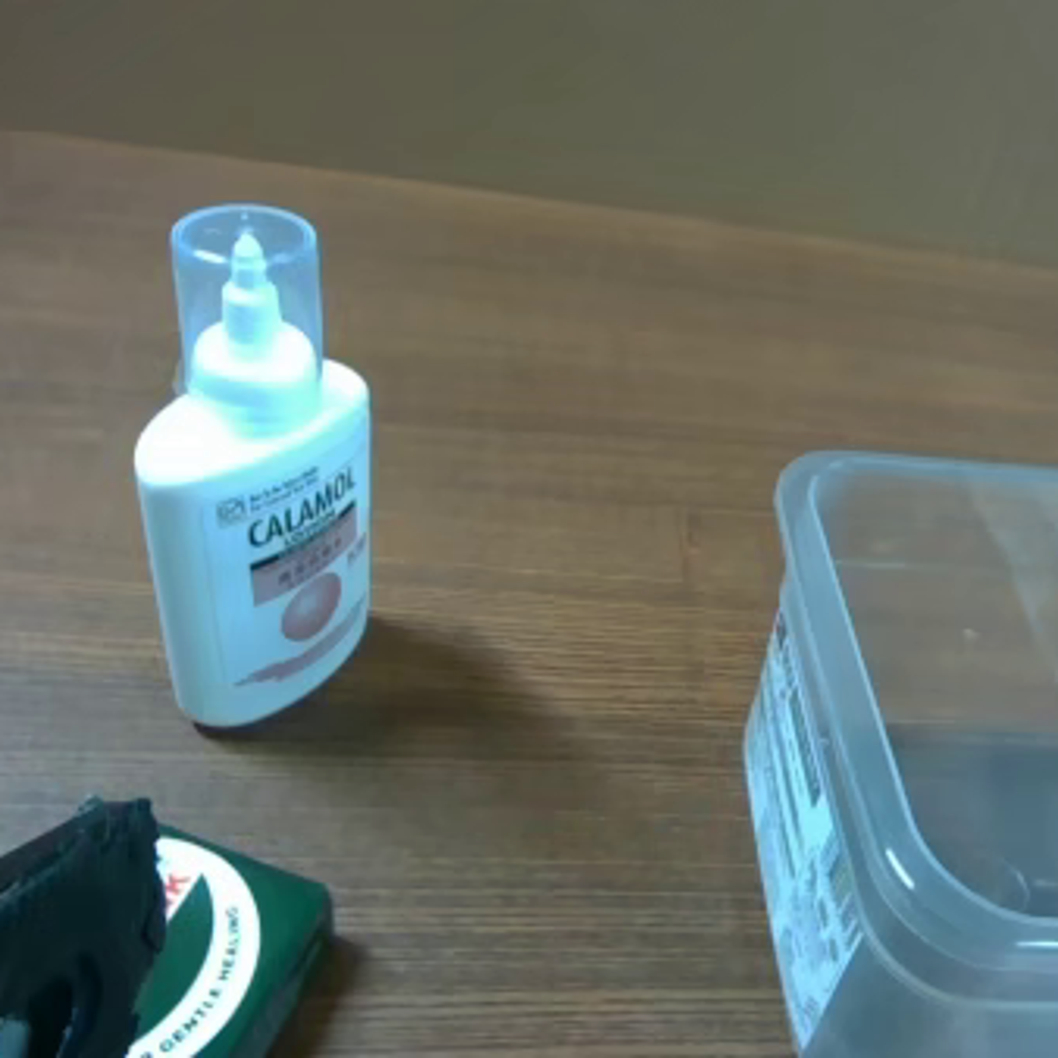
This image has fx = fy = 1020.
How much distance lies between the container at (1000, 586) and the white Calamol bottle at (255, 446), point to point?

196 millimetres

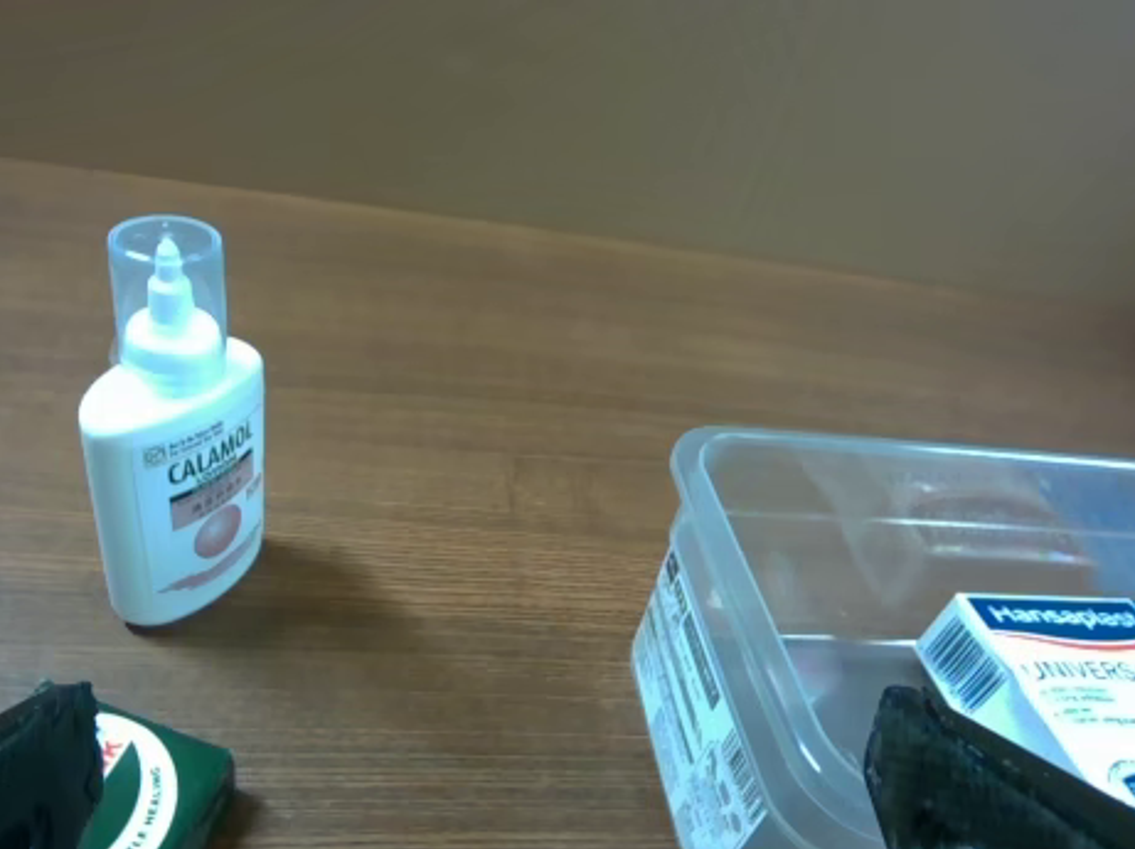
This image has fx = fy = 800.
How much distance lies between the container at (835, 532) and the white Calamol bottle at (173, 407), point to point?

229 millimetres

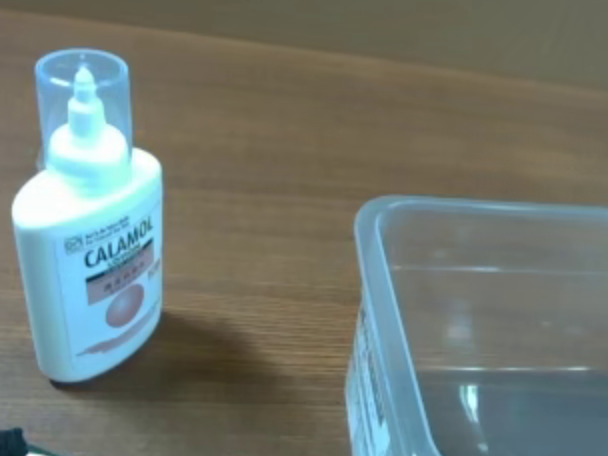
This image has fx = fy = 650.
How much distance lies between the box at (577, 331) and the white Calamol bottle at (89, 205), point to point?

217 millimetres

